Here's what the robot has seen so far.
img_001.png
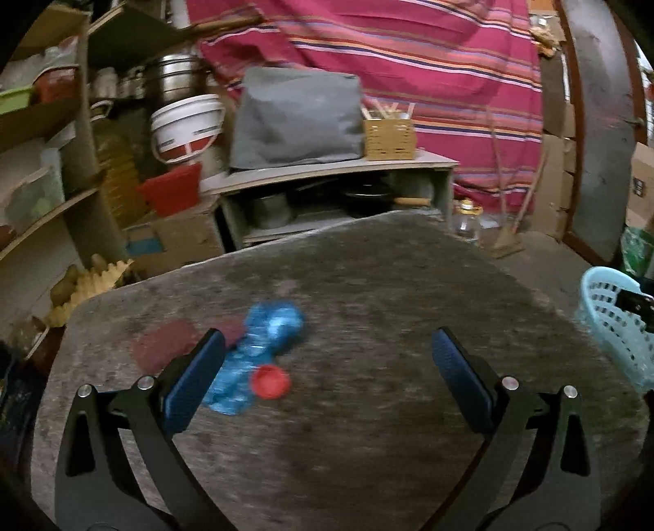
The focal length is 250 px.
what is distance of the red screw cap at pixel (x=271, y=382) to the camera 19.0 cm
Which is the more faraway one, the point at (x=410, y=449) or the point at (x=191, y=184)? The point at (x=191, y=184)
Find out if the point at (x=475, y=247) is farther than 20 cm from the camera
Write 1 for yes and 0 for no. 1
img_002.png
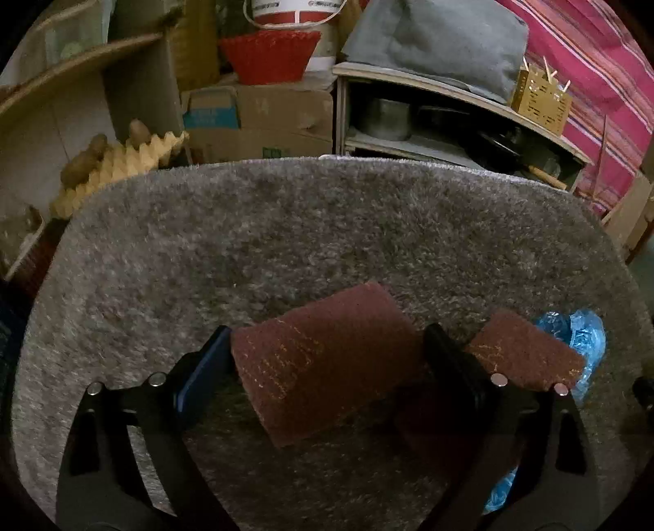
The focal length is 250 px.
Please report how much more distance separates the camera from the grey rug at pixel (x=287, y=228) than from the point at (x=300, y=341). 5.4 cm
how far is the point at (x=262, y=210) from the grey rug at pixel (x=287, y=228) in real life 2.6 cm
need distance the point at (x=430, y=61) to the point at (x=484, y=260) 61.7 cm
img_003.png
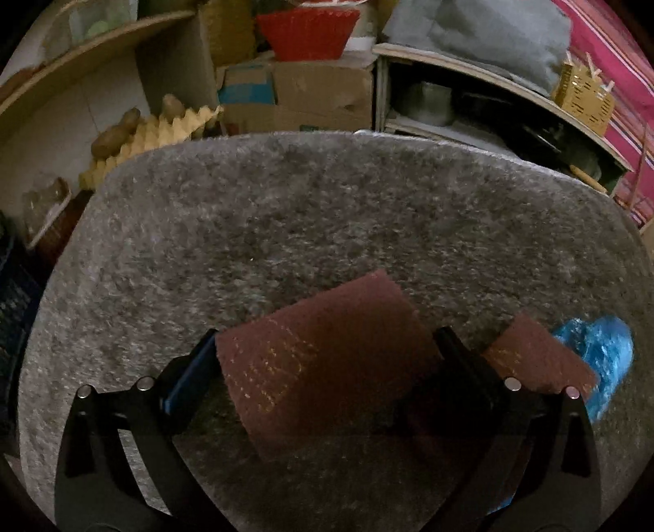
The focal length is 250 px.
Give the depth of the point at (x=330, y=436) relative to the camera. 8.1 cm
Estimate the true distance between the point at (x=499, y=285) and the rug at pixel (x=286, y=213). 13.1 cm
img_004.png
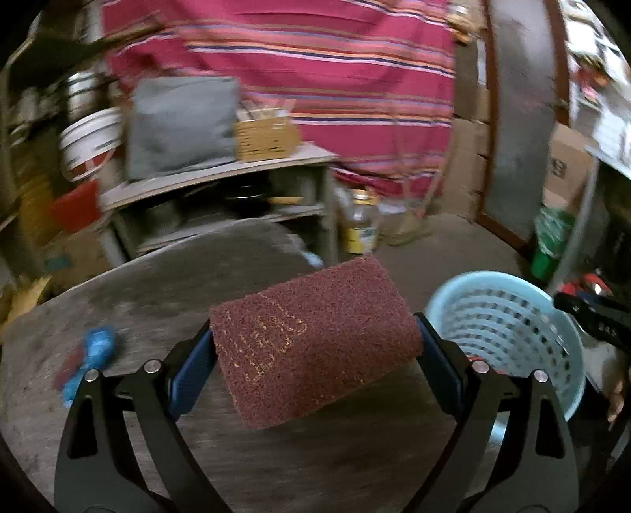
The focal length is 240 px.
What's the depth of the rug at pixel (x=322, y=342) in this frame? 9.0 cm
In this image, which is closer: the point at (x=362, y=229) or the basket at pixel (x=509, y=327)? The basket at pixel (x=509, y=327)
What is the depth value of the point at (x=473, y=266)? 109.3 cm
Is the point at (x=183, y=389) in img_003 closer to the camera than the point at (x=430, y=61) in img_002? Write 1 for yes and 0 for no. 1
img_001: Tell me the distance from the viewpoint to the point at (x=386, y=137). 69.2 cm
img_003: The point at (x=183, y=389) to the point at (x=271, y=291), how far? 6.3 cm
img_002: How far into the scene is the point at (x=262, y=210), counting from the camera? 17.0 cm
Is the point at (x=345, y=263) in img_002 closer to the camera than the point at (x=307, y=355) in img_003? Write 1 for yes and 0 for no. 0
